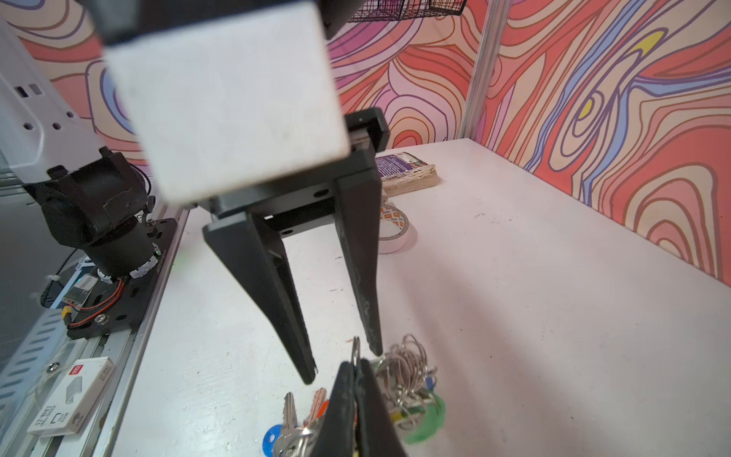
What distance separates the surface at column 494, row 165 from the camera? Answer in a sentence.
It's about 61 centimeters away.

How much greater is the camera distance to the surface at column 530, row 20 than to the surface at column 370, row 140? Tell me briefly.
44 centimeters farther.

Depth estimate for the surface at column 82, row 423, please. Answer in a sentence.
I'd estimate 22 centimeters.

Check if the surface at column 69, row 283 is closer to camera than the surface at column 418, row 90. (Y/N)
Y

how far away is the surface at column 69, row 283 from the surface at column 82, row 423
Tell me briefly.
Approximately 20 centimeters.

what depth is the surface at column 339, row 397 at
Answer in a sentence.
It's 7 centimeters away.

Using depth, how far is the surface at column 530, row 20 from the surface at column 418, row 90? Answer in a sentence.
I'd say 26 centimeters.

I'm wondering how far the surface at column 370, row 140 is from the surface at column 339, row 397. Tell me briefly.
Somewhere around 10 centimeters.

